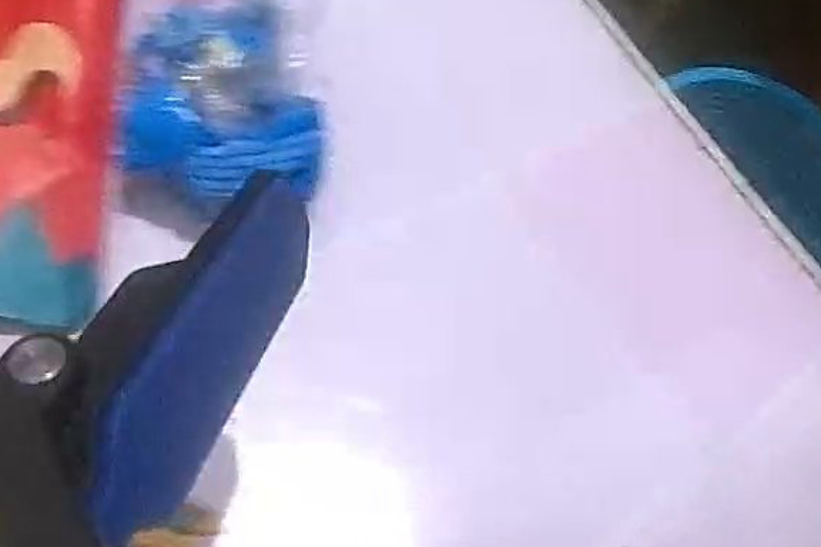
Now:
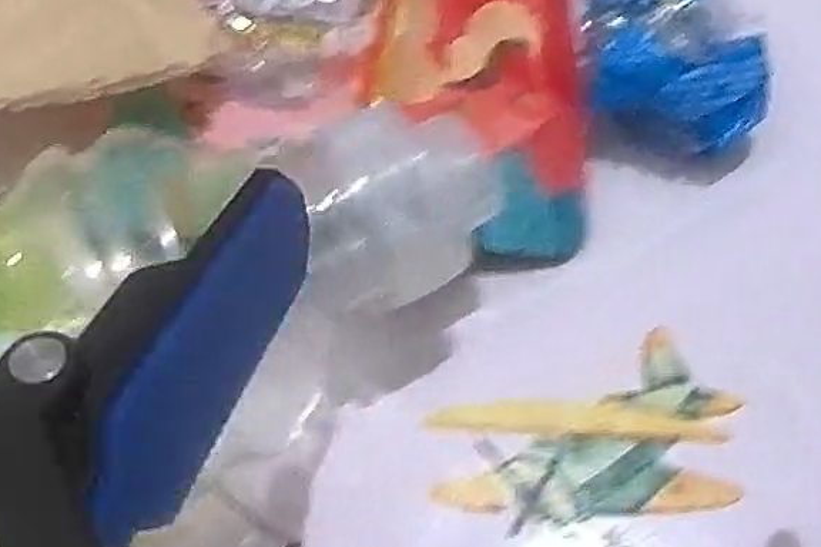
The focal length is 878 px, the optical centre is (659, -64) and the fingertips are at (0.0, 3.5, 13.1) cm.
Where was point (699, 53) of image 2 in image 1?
[239, 119]
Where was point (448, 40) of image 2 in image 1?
out of view
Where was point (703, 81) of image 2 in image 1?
[230, 159]
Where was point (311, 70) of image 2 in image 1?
out of view
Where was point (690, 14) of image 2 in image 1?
[235, 72]
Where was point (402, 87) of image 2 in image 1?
out of view
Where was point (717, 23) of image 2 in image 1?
[270, 83]
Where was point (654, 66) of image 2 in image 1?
[179, 132]
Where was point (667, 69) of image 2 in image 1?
[192, 138]
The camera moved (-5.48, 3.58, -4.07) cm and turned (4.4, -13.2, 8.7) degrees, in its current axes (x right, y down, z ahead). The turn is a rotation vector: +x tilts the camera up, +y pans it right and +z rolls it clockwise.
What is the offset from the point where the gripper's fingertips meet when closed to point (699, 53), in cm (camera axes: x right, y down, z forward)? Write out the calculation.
In image 1: (239, 119)
Lens distortion: too large to triangulate
Depth ≈ 23.1 cm
Right of the camera = (x - centre x) × depth / focal length = (699 - 659) × 23.1 / 878 = 1.1 cm
Down from the camera = (y - centre y) × depth / focal length = (53 - (-64)) × 23.1 / 878 = 3.1 cm
Offset = (right, down, depth) - fingertips = (1.1, 3.1, 23.1) - (0.0, 3.5, 13.1) = (1.1, -0.4, 10.0) cm
Is that point where the fingertips would close? no
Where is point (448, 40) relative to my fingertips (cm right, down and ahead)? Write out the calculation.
In image 1: out of view, so can't triangulate
Depth ≈ 22.8 cm
Right of the camera ≈ -5.6 cm
Down from the camera ≈ 2.8 cm
Offset = (right, down, depth) - fingertips = (-5.6, 2.8, 22.8) - (0.0, 3.5, 13.1) = (-5.6, -0.7, 9.7) cm
Is that point where the fingertips would close? no
